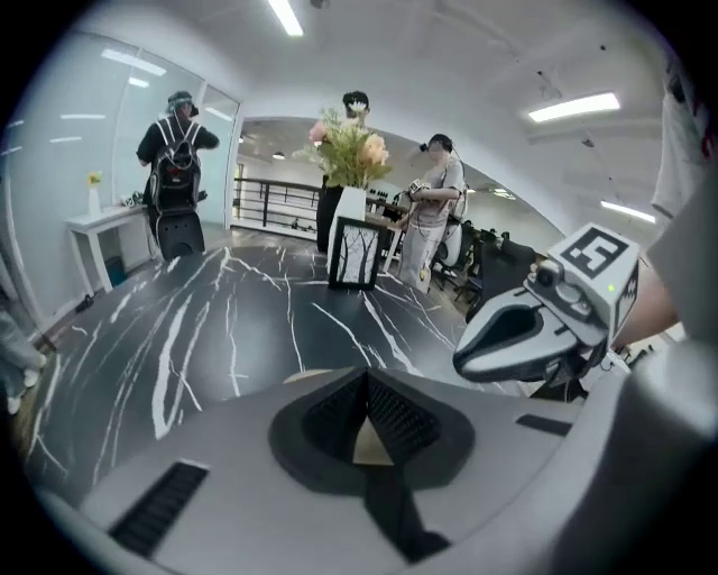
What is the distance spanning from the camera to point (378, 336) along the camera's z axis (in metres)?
0.278

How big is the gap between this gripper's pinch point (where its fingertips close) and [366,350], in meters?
0.141

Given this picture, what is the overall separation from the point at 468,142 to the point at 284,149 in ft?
12.961

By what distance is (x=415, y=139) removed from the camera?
227.0 cm

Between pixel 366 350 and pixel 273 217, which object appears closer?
pixel 366 350

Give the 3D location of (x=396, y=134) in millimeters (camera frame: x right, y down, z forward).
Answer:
(579, -2547, 2235)

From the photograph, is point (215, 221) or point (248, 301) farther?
point (215, 221)

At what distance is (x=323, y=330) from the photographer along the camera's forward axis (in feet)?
0.848

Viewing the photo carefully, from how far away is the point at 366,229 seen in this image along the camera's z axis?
0.354 m

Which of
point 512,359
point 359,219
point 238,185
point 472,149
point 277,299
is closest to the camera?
point 512,359

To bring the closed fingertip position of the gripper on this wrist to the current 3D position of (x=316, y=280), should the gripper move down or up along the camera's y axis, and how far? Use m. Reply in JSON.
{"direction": "up", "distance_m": 0.067}

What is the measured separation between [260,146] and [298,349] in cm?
505.3

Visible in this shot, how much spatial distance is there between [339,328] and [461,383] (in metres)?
0.217

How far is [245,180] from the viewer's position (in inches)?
101.76

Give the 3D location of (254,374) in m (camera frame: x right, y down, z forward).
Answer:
(-0.126, 0.104, 0.164)

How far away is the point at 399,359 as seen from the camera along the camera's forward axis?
9.54 inches

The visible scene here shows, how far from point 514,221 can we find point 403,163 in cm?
331.1

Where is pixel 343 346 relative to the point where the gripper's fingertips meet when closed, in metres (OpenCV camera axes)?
(-0.035, 0.036, 0.131)

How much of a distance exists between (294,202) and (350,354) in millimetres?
3771

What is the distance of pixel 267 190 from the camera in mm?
2778

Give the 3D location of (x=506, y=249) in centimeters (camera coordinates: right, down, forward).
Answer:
(106.7, -26.7, 101.1)

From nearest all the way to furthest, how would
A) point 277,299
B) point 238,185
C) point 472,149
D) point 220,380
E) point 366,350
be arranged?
1. point 220,380
2. point 366,350
3. point 277,299
4. point 472,149
5. point 238,185

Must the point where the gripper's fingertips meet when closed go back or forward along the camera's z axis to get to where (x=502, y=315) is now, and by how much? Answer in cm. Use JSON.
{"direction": "forward", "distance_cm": 3.4}

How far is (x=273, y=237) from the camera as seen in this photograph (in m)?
2.794

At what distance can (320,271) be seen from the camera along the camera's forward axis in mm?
440

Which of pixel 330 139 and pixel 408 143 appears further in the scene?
pixel 408 143

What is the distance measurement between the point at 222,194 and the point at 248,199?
625 millimetres
